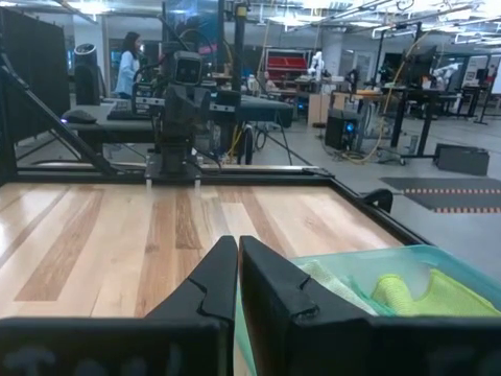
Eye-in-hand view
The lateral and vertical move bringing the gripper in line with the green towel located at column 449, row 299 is 225 mm to the right and 156 mm down.
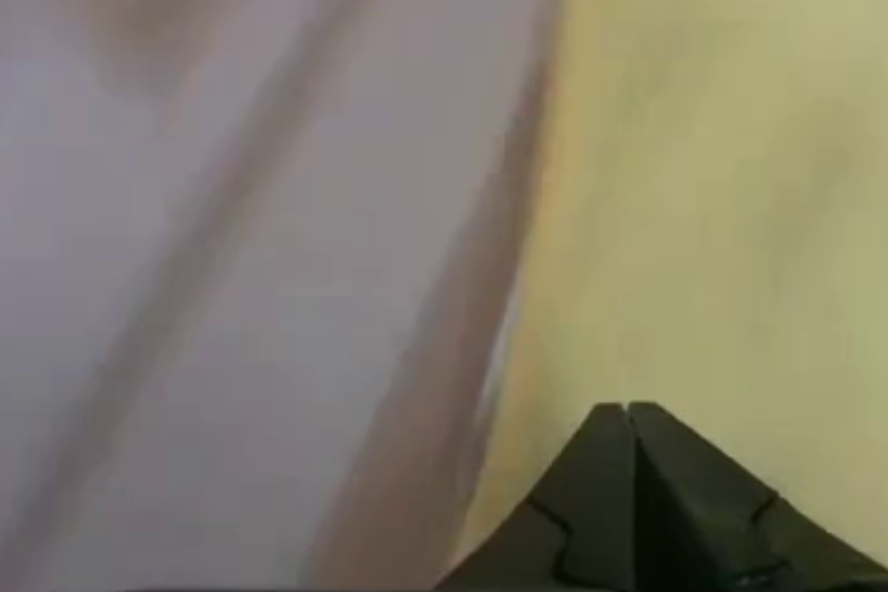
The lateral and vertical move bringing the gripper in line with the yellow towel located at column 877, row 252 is 50 mm to the right and 15 mm up.
